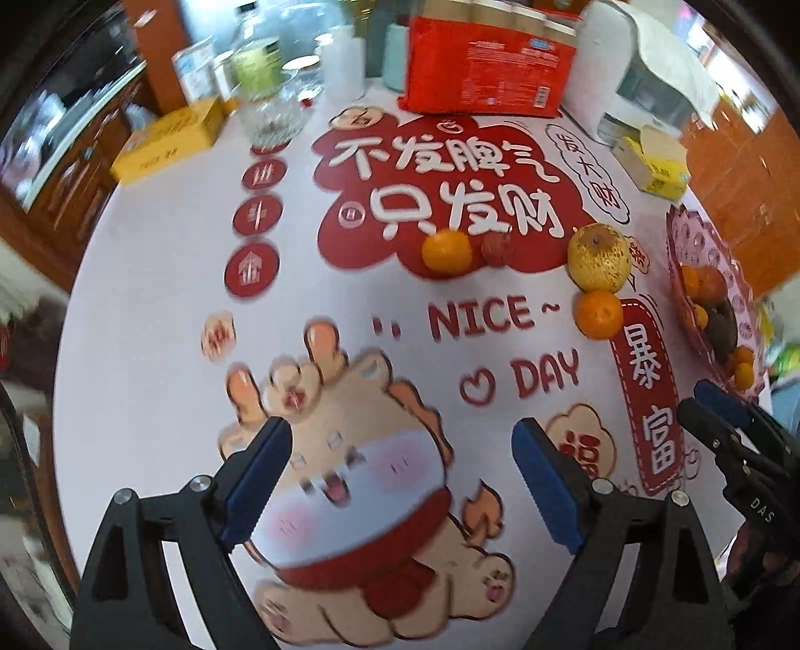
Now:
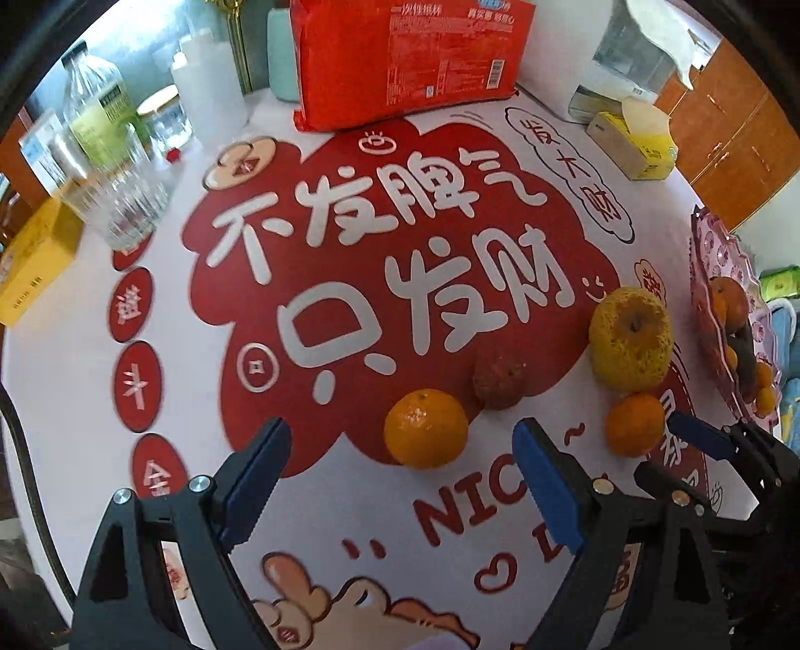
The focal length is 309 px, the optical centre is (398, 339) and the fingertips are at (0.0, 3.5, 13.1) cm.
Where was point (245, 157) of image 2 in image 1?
[361, 115]
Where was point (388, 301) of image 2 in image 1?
[438, 202]
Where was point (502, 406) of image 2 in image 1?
[499, 265]
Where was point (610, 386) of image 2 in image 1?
[579, 284]
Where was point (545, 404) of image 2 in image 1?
[530, 283]
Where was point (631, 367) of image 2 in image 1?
[590, 261]
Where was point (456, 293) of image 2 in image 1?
[481, 208]
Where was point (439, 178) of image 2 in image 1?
[486, 153]
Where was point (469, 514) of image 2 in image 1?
[465, 326]
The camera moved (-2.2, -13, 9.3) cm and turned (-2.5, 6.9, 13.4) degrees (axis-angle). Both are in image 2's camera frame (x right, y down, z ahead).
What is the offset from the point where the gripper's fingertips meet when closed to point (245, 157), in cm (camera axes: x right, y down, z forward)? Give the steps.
Same point in image 1: (361, 115)
Lens distortion: too large to triangulate
Estimated depth: about 22.0 cm
Right of the camera: about -13.9 cm
Down from the camera: about -16.6 cm
From the fingertips = (right, down, depth) - fingertips = (-13.9, -16.6, 22.0) - (0.0, 3.5, 13.1) = (-13.9, -20.1, 8.9) cm
Would closing now pinch that exact spot? no
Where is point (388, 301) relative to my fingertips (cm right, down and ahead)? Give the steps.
Same point in image 1: (438, 202)
Lens distortion: too large to triangulate
Estimated depth: about 18.8 cm
Right of the camera = (x - centre x) * depth / focal length = (388 - 398) * 18.8 / 309 = -0.6 cm
Down from the camera = (y - centre y) * depth / focal length = (301 - 339) * 18.8 / 309 = -2.3 cm
From the fingertips = (right, down, depth) - fingertips = (-0.6, -2.3, 18.8) - (0.0, 3.5, 13.1) = (-0.6, -5.8, 5.7) cm
Would closing now pinch that exact spot? no
